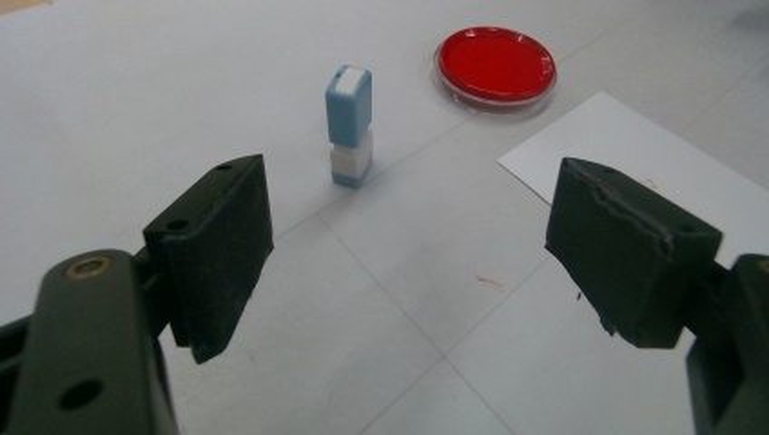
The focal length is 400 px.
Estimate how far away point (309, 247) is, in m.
0.188
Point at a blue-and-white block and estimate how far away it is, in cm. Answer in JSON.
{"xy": [349, 91], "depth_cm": 16.5}
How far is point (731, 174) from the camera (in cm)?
22.5
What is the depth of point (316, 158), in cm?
22.0
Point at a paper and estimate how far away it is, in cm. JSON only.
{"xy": [601, 133], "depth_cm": 24.0}
